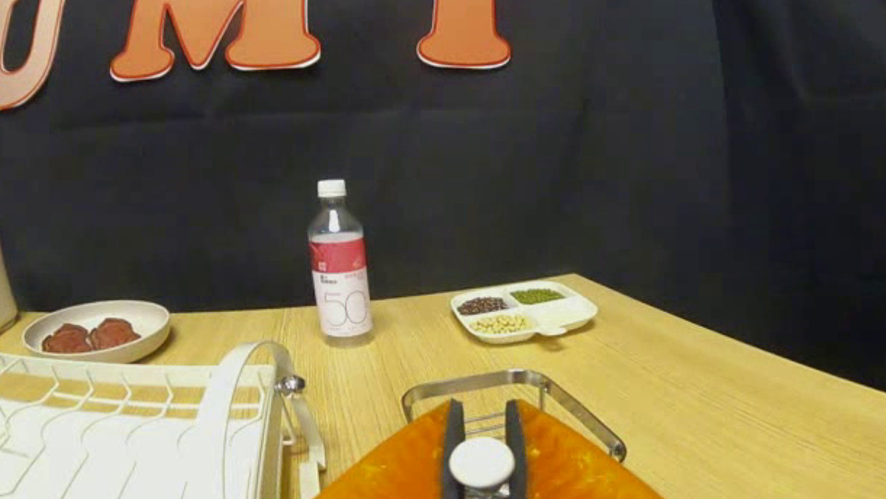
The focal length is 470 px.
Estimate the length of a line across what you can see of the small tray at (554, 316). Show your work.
Physical size: about 15.2 cm
Edges: (456, 321), (590, 301)
Size in pixels = sqrt((590 - 456)^2 + (321 - 301)^2) = 135 px
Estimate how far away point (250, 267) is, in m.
0.66
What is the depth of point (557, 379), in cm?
35.9
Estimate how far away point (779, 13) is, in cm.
66.5
